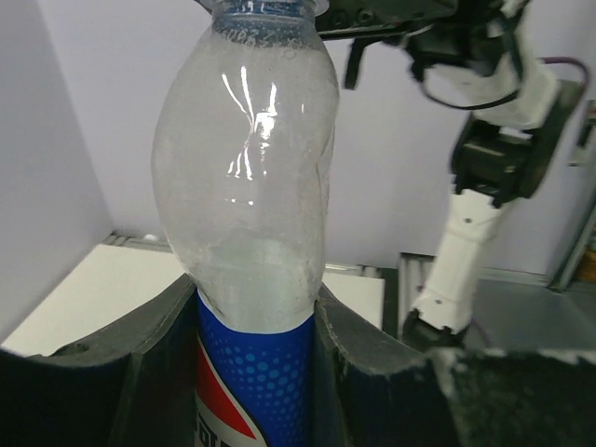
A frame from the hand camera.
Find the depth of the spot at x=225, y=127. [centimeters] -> 8.7 cm.
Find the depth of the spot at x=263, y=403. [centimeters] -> 9.4 cm.
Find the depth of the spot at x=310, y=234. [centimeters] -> 9.5 cm.
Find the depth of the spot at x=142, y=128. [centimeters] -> 86.3 cm.
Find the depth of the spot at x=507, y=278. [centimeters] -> 84.9 cm.
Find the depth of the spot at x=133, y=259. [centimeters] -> 93.3 cm.
